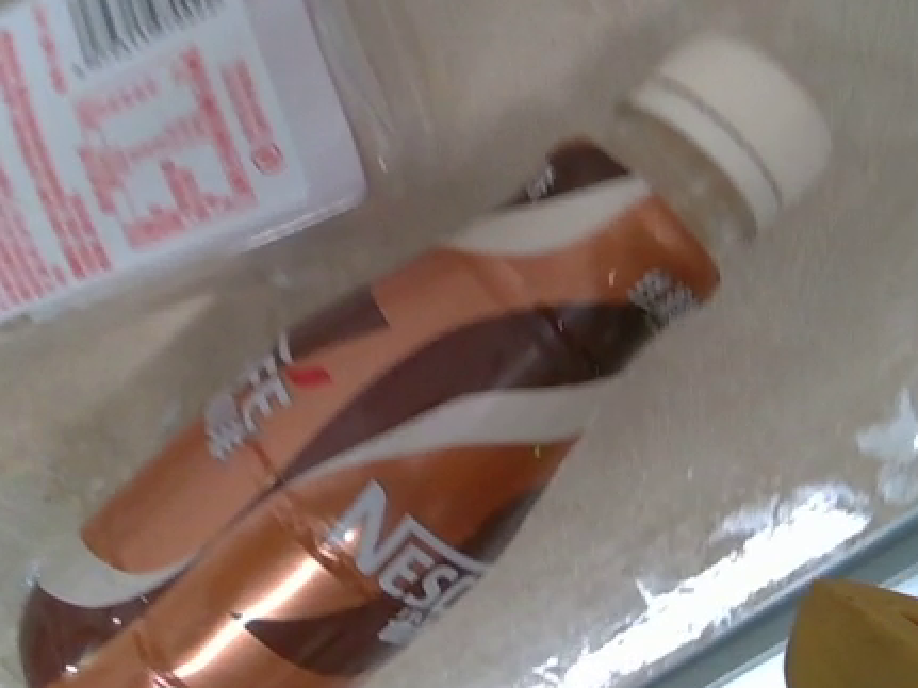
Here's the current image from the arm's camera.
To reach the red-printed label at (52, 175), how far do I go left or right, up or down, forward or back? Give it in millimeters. Left 58 mm / up 28 mm / forward 76 mm.
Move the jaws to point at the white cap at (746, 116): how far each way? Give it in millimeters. Right 60 mm / up 41 mm.
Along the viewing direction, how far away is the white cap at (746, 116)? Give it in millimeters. About 135 mm.
